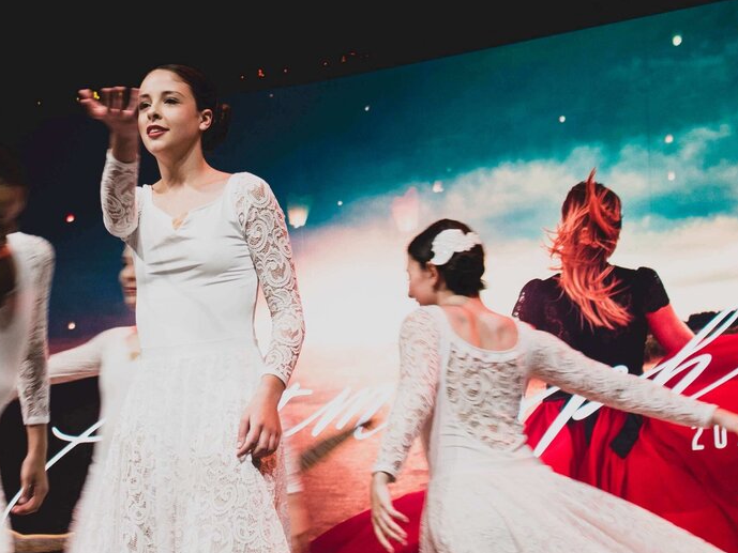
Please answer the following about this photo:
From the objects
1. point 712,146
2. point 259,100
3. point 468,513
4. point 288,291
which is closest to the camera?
point 288,291

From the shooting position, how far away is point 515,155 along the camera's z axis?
4960 millimetres

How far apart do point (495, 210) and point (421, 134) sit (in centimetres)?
53

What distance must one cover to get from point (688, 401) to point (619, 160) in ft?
4.74

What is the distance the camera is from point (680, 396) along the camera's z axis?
357 centimetres

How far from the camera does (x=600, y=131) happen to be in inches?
190

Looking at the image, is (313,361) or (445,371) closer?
(445,371)

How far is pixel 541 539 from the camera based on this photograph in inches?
126

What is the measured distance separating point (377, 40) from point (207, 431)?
11.5 feet

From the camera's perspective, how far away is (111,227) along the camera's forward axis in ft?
7.73

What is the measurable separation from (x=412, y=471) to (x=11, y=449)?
2384mm

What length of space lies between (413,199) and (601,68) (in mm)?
1001

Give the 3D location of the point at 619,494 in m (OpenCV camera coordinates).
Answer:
(1.00, 0.87, 4.60)

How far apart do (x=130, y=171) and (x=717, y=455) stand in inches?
119

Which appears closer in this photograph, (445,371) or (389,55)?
(445,371)

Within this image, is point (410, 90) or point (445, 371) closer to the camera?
point (445, 371)

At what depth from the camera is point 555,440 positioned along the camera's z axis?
479 cm

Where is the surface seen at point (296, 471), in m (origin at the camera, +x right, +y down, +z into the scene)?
(-0.30, 0.81, 4.71)

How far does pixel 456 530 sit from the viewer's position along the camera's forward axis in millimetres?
3318

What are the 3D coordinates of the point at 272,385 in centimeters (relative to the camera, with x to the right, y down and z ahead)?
(-18, 20, 212)

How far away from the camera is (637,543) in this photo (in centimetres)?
329

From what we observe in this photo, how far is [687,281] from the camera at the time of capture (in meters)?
4.58

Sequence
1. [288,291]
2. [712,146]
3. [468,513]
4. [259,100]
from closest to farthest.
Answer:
1. [288,291]
2. [468,513]
3. [712,146]
4. [259,100]
